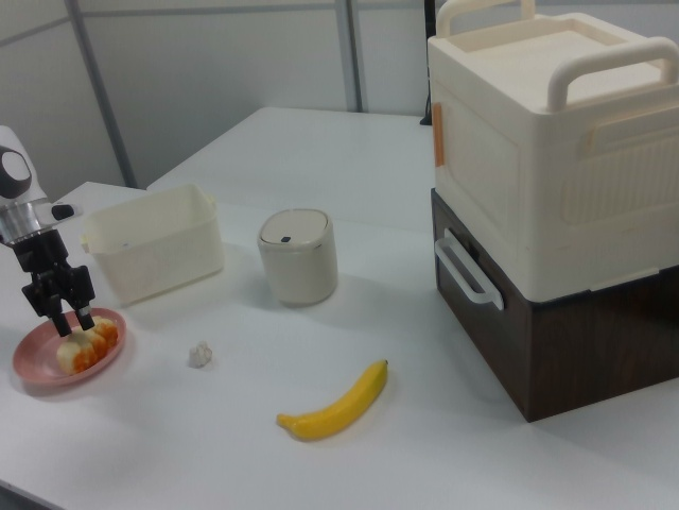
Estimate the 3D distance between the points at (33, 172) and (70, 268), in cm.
16.8
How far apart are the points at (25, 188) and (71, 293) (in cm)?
18.3
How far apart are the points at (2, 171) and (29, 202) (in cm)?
9.7
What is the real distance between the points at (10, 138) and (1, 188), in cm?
12.5
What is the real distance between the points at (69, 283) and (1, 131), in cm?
26.2
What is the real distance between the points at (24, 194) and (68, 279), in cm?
15.3
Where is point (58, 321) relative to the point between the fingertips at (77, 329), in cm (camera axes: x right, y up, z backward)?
-3.4, 1.4, -0.3
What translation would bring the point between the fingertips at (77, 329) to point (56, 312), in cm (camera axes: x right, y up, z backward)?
-3.8, 2.8, -0.5
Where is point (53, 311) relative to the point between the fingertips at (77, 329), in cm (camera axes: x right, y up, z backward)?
-4.2, 3.1, -0.1
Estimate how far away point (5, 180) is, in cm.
94.7
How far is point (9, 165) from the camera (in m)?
0.96
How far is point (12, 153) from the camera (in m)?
0.98
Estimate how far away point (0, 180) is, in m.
0.94
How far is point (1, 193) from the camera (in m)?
0.95
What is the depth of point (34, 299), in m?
1.10
